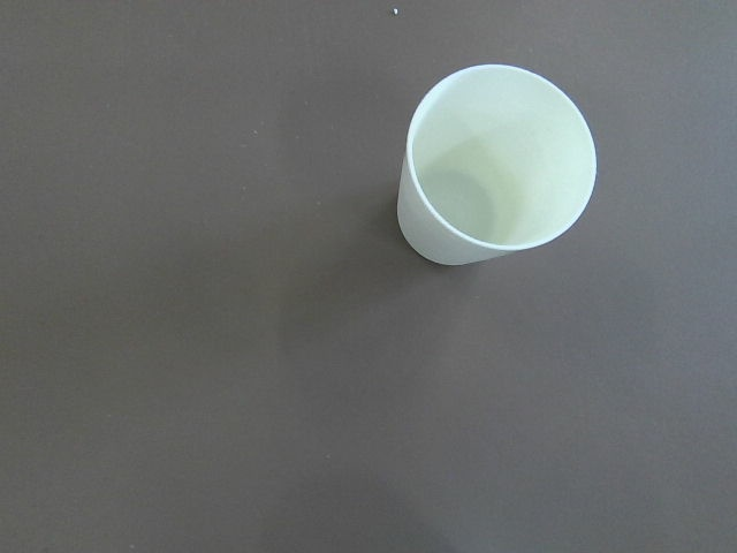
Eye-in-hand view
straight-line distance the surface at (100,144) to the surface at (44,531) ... 7.3 inches
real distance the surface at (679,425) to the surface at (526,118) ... 7.2 inches
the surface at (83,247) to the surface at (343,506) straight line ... 7.1 inches
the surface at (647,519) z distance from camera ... 10.7 inches
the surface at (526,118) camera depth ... 9.3 inches
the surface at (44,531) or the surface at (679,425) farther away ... The surface at (679,425)
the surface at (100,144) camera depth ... 10.8 inches
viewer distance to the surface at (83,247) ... 10.4 inches
